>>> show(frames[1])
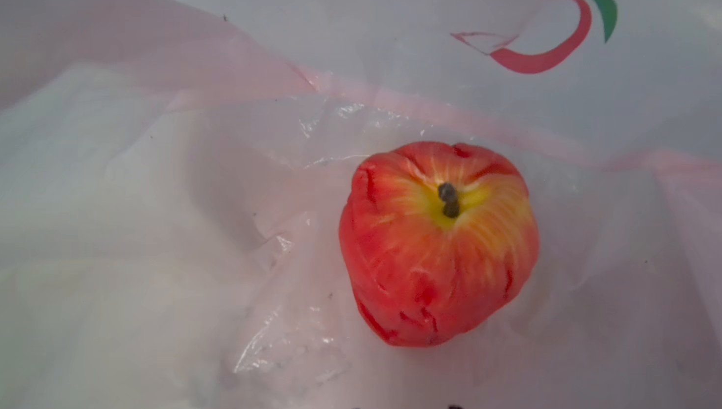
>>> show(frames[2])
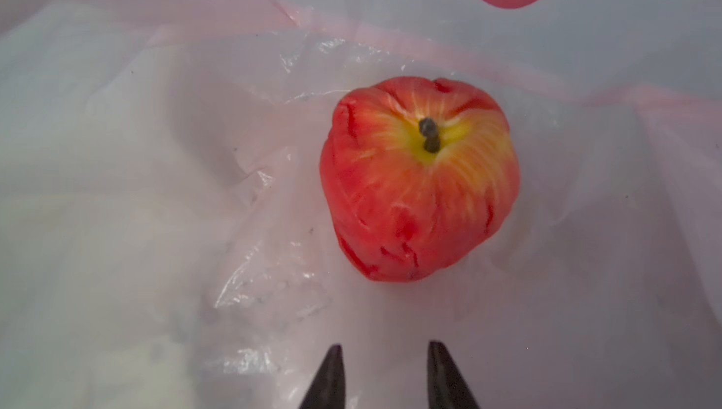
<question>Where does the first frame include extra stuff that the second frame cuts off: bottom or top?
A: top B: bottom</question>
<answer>A: top</answer>
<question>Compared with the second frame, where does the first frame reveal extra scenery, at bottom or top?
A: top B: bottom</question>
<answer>A: top</answer>
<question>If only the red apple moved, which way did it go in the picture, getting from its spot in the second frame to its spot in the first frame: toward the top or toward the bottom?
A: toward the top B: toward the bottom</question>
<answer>B: toward the bottom</answer>
